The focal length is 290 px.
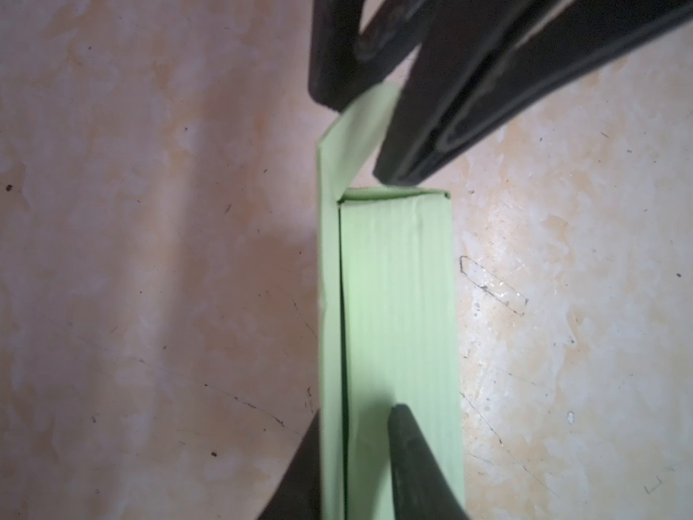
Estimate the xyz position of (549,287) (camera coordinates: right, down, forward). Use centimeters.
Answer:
(14.5, 1.8, 20.0)

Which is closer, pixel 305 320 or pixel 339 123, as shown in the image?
pixel 339 123

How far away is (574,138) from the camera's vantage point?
205mm

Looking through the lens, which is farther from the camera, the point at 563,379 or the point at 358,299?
the point at 563,379

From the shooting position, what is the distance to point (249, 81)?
205mm

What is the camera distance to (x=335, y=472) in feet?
0.237

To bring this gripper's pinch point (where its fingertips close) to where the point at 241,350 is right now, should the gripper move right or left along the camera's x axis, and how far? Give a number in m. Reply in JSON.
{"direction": "left", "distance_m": 0.073}

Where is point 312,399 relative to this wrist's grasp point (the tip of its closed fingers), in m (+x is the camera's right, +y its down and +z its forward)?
(-0.026, 0.036, 0.101)

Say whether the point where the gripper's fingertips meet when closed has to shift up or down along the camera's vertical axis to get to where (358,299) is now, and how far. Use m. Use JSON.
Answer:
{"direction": "up", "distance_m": 0.038}

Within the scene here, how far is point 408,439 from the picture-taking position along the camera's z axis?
0.077 m

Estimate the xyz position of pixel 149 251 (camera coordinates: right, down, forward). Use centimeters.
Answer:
(-12.8, -0.5, 20.0)

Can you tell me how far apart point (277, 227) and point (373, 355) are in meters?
0.130

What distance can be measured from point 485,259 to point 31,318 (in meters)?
0.298

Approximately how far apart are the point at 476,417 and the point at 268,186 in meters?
0.204

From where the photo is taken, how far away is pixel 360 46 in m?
0.068

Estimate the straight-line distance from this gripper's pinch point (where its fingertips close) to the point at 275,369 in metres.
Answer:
0.115

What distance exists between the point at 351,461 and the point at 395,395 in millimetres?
22

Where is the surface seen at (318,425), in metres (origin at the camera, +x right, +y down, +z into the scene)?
(-0.008, 0.043, 0.083)

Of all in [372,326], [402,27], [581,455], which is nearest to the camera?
[402,27]

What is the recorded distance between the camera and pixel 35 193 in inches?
7.91

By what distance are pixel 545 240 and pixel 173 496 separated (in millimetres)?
294

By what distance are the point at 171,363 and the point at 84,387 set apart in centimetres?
5.4

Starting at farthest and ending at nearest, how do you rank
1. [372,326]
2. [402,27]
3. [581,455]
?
[581,455]
[372,326]
[402,27]

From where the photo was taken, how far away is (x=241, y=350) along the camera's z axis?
197 millimetres

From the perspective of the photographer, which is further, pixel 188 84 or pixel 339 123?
pixel 188 84

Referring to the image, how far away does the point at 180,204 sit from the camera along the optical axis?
0.201m

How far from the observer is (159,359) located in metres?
0.197
